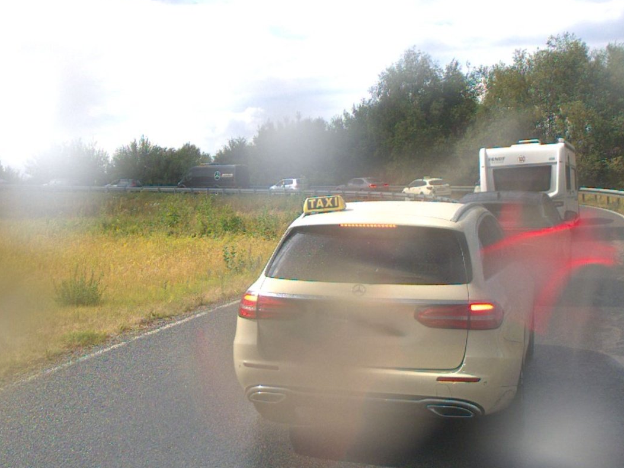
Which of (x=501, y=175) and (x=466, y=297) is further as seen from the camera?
(x=501, y=175)

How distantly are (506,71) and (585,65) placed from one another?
5877 millimetres

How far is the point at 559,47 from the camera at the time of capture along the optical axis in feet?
241

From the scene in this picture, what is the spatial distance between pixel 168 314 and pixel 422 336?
7078 mm

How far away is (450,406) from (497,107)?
226 feet

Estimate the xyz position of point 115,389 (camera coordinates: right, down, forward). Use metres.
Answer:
(-1.58, 1.19, 7.64)

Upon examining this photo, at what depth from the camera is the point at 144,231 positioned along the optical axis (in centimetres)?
3174

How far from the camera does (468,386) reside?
18.1ft

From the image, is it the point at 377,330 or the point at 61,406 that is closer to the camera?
the point at 377,330

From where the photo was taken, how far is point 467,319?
5521mm

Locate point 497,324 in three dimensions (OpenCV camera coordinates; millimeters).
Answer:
(1046, 486, 5548)

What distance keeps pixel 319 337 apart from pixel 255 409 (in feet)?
1.85

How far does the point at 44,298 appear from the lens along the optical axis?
14.9 meters

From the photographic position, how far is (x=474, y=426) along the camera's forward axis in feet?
17.7

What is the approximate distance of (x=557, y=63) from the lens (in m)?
74.7

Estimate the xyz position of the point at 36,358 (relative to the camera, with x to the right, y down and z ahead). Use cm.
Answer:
(-265, 114, 908)

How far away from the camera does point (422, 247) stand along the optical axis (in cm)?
573

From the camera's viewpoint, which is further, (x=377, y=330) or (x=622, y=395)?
(x=622, y=395)

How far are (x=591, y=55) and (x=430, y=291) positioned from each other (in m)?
78.0

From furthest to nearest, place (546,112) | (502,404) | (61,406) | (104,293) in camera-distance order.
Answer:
1. (546,112)
2. (104,293)
3. (61,406)
4. (502,404)

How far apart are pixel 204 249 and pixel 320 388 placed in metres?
20.6

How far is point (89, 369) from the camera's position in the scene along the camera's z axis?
28.1 feet

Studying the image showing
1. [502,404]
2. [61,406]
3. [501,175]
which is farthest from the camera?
[501,175]
